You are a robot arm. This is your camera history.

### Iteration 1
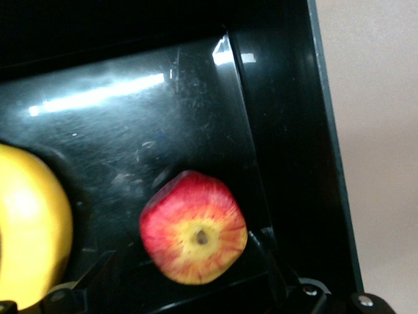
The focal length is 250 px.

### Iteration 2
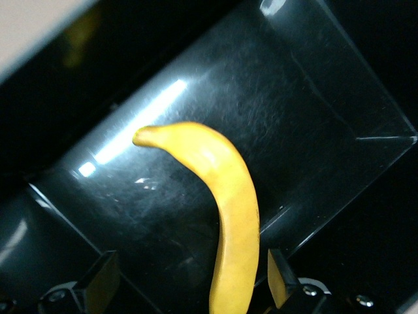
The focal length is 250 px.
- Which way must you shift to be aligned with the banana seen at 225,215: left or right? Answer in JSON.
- {"answer": "right"}
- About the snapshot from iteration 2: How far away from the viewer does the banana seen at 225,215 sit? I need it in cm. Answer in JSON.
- {"answer_cm": 19.7}
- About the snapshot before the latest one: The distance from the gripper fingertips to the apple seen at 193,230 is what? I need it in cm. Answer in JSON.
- {"answer_cm": 2.6}
